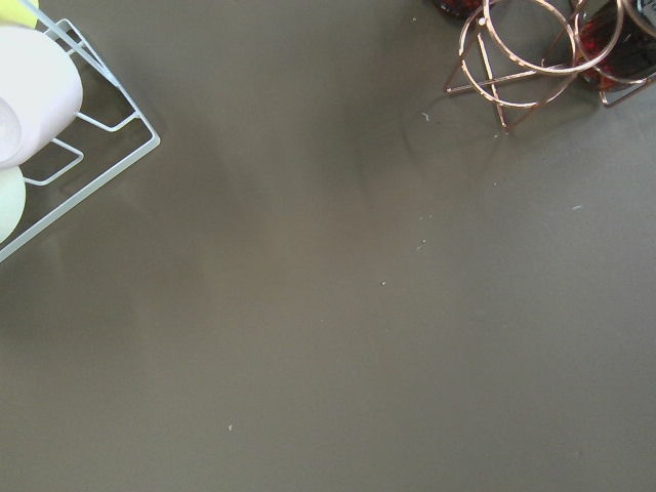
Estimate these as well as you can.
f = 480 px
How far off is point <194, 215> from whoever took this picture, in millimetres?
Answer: 400 millimetres
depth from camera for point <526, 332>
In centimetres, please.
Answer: 39.2 centimetres
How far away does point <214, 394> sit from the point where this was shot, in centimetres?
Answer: 39.2 centimetres
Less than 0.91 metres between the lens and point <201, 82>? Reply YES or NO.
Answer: YES
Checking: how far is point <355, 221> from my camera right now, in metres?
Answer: 0.399 metres
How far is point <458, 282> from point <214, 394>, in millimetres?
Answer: 221 millimetres
